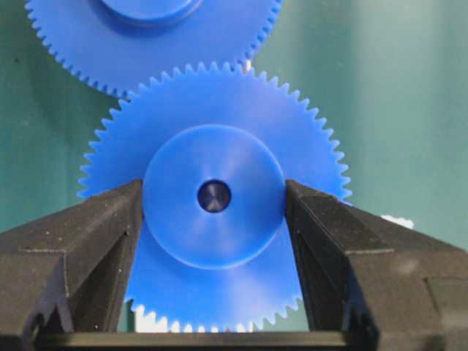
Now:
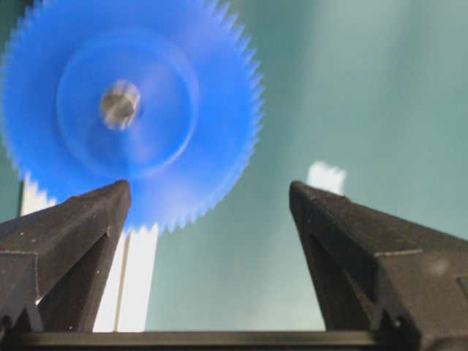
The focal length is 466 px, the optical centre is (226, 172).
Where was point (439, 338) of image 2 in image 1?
on the gripper
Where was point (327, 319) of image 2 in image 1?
on the gripper
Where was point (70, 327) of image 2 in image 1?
on the gripper
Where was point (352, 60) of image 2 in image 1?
[419, 104]
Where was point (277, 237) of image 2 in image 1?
hidden
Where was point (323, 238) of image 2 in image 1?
on the gripper
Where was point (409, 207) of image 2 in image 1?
out of view
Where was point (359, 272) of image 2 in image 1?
on the gripper
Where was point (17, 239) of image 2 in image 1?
on the gripper
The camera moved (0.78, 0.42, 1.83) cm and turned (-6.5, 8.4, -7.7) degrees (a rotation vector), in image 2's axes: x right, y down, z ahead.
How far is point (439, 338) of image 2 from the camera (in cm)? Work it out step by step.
Same point in image 1: it moves with the camera, so can't triangulate
Estimated depth: about 8.2 cm
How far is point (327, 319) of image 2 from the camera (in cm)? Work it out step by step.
Same point in image 1: it moves with the camera, so can't triangulate
Estimated depth: about 13.2 cm
